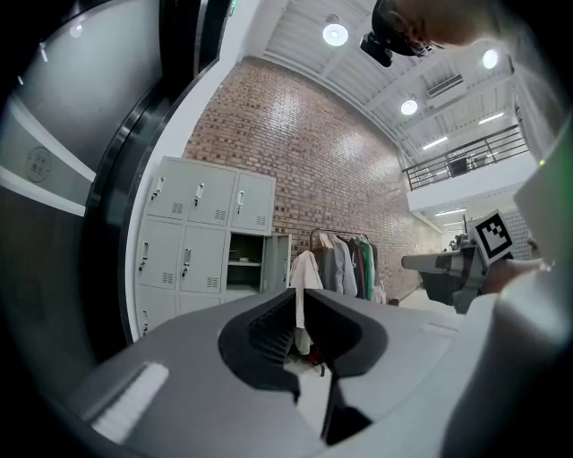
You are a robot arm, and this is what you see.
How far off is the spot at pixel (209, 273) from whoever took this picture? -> 0.76 metres
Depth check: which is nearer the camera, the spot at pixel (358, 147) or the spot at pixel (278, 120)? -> the spot at pixel (278, 120)
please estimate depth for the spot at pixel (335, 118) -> 2.52 metres
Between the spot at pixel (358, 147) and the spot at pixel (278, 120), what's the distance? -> 1.95 metres
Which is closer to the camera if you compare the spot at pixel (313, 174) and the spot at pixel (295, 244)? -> the spot at pixel (295, 244)
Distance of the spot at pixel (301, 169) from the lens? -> 1.81 metres
